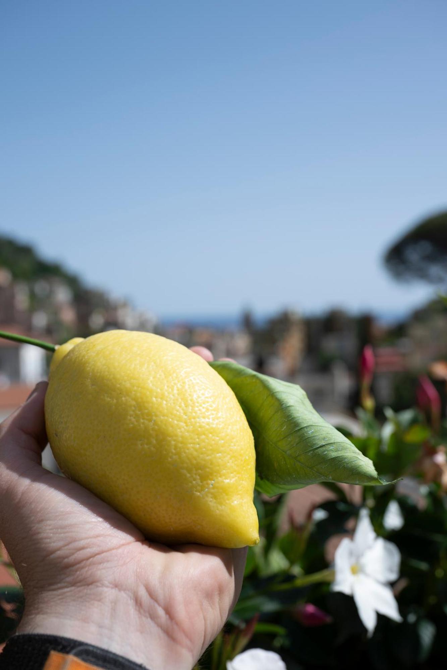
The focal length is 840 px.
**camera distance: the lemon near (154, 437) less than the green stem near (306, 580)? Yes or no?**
yes

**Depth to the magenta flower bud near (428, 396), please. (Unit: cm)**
Roughly 52.7 cm from the viewpoint.

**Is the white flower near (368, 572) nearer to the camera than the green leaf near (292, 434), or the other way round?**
The green leaf, it seems.

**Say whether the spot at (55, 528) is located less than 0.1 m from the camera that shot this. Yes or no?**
no

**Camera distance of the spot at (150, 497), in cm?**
Close to 33.1 cm.

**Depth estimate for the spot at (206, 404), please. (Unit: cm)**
Depth: 34.1 cm.

